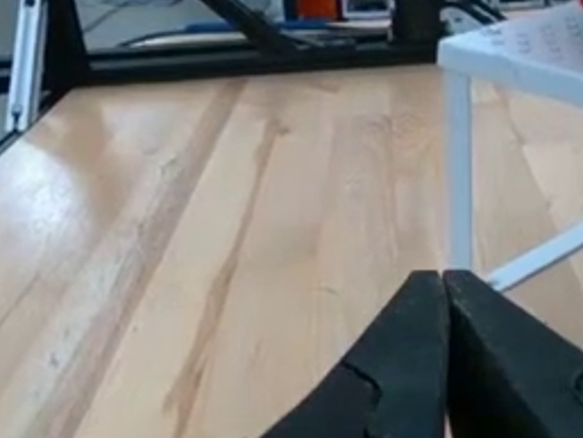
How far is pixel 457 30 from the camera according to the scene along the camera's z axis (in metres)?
0.73

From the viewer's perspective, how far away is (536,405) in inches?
2.53

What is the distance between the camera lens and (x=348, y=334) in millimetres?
363

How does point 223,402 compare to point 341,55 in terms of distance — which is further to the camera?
point 341,55

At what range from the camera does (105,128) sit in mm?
669

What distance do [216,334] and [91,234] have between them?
15.3cm

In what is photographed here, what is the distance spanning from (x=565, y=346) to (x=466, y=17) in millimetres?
731

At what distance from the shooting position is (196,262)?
17.52 inches

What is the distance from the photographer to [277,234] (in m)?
0.46

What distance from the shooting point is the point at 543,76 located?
0.878 feet

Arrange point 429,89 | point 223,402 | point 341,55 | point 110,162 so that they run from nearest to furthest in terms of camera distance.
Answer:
point 223,402 → point 110,162 → point 429,89 → point 341,55

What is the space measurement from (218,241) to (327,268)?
3.18 inches

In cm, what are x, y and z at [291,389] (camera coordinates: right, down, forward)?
(0.1, 7.6, 33.5)

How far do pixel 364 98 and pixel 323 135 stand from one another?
86 mm

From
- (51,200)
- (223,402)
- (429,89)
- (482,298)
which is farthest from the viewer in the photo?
(429,89)

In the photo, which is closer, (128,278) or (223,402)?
(223,402)

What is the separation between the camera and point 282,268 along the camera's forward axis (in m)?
0.42

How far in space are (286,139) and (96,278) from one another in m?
0.21

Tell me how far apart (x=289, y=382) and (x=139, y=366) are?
76mm

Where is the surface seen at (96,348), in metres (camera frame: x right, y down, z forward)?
(-0.096, 0.064, 0.384)

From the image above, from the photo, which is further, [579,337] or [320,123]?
[320,123]

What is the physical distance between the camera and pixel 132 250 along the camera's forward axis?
46.6 cm

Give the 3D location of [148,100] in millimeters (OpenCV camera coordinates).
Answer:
(-136, -114, 721)
